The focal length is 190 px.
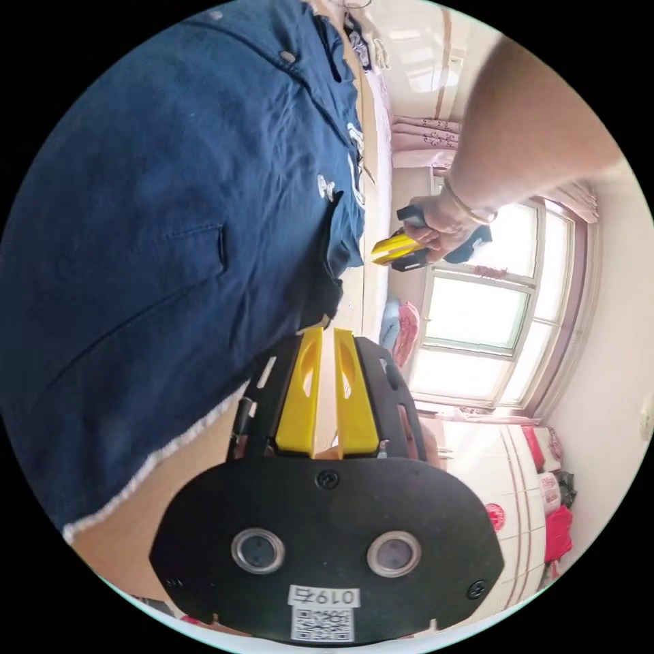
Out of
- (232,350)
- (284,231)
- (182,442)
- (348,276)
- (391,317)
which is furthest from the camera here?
(391,317)

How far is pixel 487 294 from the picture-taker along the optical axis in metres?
2.894

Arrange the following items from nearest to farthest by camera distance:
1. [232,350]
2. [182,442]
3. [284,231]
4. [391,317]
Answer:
[182,442]
[232,350]
[284,231]
[391,317]

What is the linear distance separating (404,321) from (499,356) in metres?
2.611

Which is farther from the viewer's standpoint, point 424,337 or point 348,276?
point 424,337

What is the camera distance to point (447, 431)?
10.981ft

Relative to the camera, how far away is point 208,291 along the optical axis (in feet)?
0.519

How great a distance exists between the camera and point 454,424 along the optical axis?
345.9 cm

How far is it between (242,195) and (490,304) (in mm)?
4308

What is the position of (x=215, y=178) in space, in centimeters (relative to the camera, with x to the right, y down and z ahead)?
(-10.9, -14.6, 12.5)

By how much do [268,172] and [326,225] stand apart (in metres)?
0.202

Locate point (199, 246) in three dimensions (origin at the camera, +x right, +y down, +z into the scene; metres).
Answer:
(-0.116, -0.076, 0.136)

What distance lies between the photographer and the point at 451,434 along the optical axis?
3.265 metres

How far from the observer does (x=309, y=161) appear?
10.42 inches

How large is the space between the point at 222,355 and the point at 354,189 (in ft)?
2.187

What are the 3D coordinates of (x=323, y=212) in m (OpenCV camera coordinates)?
(-0.014, -0.249, 0.355)

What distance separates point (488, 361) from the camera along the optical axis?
3.253m

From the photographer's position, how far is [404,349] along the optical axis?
2924mm

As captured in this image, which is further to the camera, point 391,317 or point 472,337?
point 472,337

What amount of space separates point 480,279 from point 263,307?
4.067m

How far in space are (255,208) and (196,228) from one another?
85 millimetres

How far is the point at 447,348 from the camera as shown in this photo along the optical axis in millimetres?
3438
